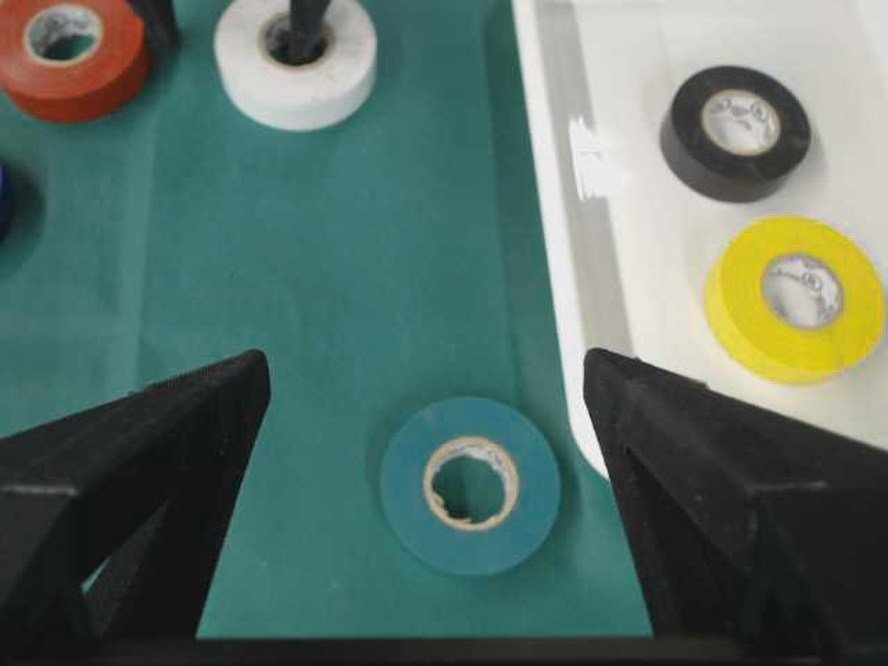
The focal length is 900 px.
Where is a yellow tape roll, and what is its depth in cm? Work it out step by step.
Pixel: (784, 257)
Endpoints: (728, 250), (864, 356)
Size in pixels = √((864 - 728)² + (356 - 250)²) = 172 px
Actual size ≈ 7.2 cm
Depth = focal length · actual size / size in pixels = 900 · 7.2 / 172 = 37.7 cm
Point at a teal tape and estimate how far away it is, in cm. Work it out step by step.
Pixel: (458, 551)
Endpoints: (382, 487), (559, 487)
Size in pixels = 559 - 382 = 177 px
Actual size ≈ 6.9 cm
Depth = focal length · actual size / size in pixels = 900 · 6.9 / 177 = 35.1 cm
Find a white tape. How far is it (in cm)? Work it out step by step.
Pixel: (312, 96)
Endpoints: (218, 65), (375, 65)
Size in pixels = 375 - 218 = 157 px
Actual size ≈ 7.2 cm
Depth = focal length · actual size / size in pixels = 900 · 7.2 / 157 = 41.3 cm
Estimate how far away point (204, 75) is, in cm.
43.2
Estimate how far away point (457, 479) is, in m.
0.363
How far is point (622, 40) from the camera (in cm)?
45.8
